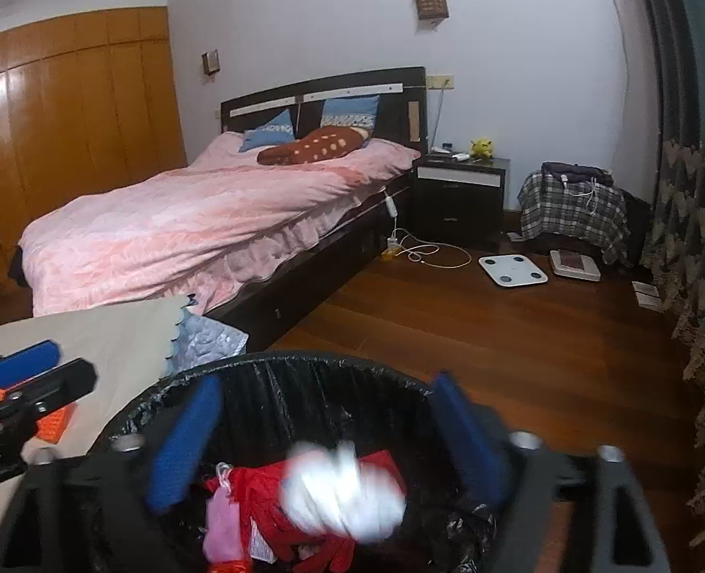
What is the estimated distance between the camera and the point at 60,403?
9.8 cm

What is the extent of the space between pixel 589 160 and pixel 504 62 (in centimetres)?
74.4

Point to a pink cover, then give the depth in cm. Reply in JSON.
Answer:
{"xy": [218, 221], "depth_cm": 92.2}

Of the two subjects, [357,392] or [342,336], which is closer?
[357,392]

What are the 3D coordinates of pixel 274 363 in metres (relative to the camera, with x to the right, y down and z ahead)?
(-0.085, 0.085, 0.347)

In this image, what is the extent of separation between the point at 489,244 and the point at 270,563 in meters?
1.739

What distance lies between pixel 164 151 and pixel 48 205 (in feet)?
4.820

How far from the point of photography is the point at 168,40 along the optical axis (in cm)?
253.7

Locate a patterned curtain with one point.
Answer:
[702, 243]

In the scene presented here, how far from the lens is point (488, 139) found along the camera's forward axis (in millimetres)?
1730

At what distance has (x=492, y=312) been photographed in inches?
48.56

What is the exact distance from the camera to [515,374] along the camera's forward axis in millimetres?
938

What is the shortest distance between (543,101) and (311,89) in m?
1.617

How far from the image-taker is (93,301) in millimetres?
594

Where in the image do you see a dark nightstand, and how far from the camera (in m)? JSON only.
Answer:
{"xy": [460, 200], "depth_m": 1.649}

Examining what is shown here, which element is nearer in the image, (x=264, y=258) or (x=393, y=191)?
(x=264, y=258)

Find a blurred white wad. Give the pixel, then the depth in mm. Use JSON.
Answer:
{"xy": [344, 498], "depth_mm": 272}

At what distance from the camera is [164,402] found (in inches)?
11.20

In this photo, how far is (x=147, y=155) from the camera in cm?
287.6

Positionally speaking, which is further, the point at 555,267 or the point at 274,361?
the point at 555,267

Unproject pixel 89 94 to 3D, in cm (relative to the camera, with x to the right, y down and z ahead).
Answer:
(-253.8, -191.6, 203.5)
